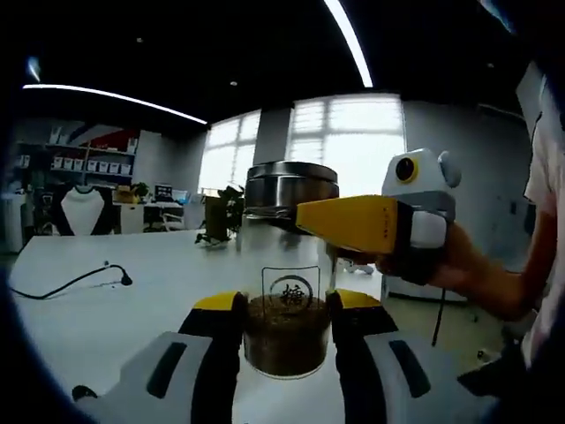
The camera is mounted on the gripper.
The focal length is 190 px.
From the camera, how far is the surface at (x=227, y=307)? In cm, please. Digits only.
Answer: 8.4
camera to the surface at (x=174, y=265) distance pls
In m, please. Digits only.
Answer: 0.566
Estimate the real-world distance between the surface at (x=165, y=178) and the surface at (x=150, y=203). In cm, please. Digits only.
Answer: 240.0
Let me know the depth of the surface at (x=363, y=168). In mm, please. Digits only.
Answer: 2182
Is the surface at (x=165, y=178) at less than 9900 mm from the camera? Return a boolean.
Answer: True
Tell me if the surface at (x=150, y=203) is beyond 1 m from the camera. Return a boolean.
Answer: True
